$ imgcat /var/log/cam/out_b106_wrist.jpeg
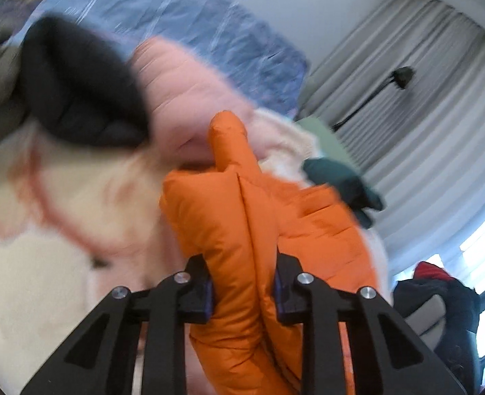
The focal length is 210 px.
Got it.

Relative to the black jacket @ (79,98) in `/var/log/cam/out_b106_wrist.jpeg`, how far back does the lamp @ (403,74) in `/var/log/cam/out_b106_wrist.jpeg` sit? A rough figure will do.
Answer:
612 mm
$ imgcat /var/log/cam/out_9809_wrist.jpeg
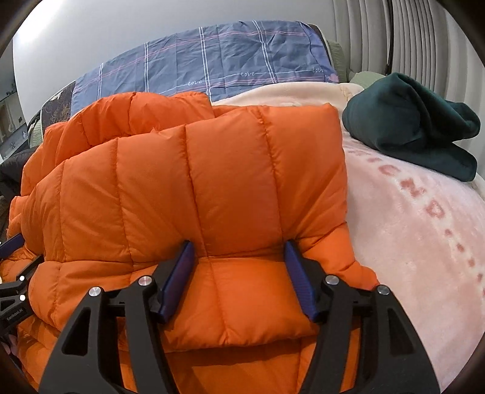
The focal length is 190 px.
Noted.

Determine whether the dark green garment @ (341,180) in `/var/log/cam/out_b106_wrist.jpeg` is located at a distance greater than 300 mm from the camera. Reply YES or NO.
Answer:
YES
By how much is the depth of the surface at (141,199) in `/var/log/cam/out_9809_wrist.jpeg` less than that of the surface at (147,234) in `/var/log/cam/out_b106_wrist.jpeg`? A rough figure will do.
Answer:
93 mm
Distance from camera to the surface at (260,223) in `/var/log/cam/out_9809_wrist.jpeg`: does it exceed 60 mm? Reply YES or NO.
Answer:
YES
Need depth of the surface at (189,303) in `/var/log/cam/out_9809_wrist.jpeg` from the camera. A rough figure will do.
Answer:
78 mm
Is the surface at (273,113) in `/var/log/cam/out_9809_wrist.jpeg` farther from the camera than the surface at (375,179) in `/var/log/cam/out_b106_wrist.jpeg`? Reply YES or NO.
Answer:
NO
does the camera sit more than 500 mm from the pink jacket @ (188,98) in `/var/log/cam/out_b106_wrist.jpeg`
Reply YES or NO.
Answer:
NO
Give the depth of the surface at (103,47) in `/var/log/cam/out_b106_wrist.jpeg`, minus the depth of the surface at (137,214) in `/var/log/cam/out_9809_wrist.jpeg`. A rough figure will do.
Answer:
27 mm
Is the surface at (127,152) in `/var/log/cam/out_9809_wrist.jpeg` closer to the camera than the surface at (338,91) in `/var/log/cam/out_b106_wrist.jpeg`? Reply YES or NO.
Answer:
YES
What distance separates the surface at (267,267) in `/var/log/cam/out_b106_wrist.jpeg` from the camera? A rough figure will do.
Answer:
92 mm
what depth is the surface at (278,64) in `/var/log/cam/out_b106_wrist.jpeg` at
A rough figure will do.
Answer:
1024 mm
